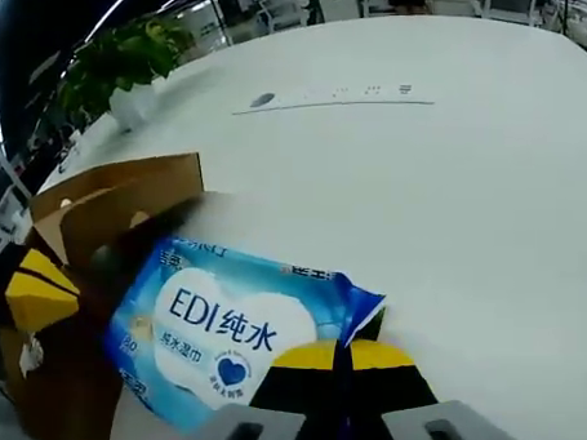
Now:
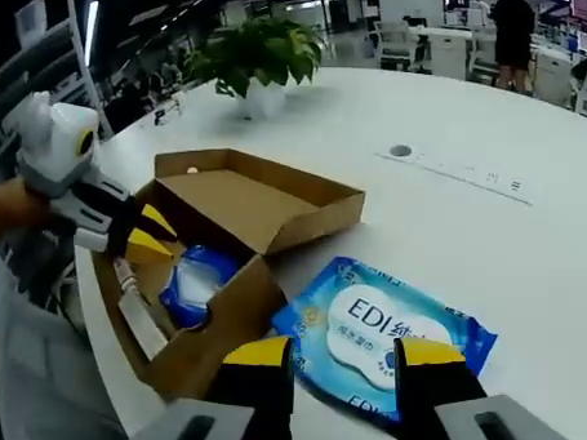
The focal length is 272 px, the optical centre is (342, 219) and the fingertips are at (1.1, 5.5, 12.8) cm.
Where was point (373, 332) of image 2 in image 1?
[198, 333]
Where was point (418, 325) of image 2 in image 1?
[257, 309]
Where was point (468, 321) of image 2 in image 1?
[336, 281]
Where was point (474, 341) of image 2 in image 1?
[346, 313]
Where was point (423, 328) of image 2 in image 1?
[265, 312]
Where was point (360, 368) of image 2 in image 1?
[192, 390]
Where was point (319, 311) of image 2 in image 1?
[146, 318]
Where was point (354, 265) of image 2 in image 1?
[175, 245]
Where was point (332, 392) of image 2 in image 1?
[181, 426]
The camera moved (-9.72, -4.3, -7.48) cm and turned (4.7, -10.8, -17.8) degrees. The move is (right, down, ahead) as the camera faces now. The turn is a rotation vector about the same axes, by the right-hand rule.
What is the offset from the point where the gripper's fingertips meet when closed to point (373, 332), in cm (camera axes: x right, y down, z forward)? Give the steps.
In image 1: (198, 333)
Lens distortion: too large to triangulate
Estimated depth ≈ 21.0 cm
Right of the camera ≈ 2.5 cm
Down from the camera ≈ 9.3 cm
From the fingertips = (right, down, depth) − fingertips = (2.5, 9.3, 21.0) − (1.1, 5.5, 12.8) = (1.4, 3.8, 8.2) cm
Between the fingers? no
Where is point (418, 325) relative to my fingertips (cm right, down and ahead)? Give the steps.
In image 1: (257, 309)
Lens distortion: too large to triangulate
Estimated depth ≈ 20.8 cm
Right of the camera ≈ 6.3 cm
Down from the camera ≈ 8.8 cm
From the fingertips = (right, down, depth) − fingertips = (6.3, 8.8, 20.8) − (1.1, 5.5, 12.8) = (5.2, 3.3, 8.0) cm
Between the fingers? no
